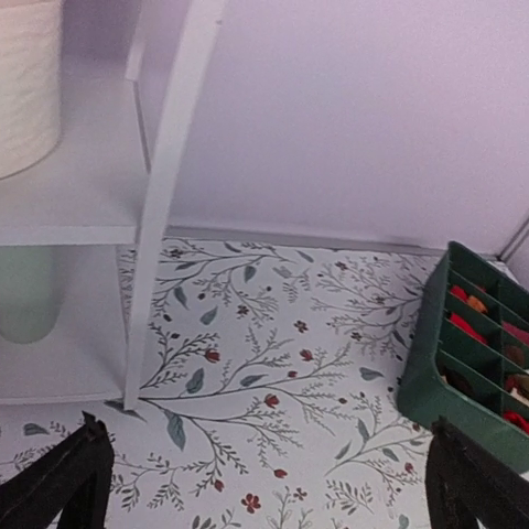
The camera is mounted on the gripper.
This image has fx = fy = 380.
**Question:** Measure the gap from the fingertips to the green bin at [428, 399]. In mm, please. No need to be exact. Say it as you would aloud.
**Answer:** Three hundred seventeen millimetres

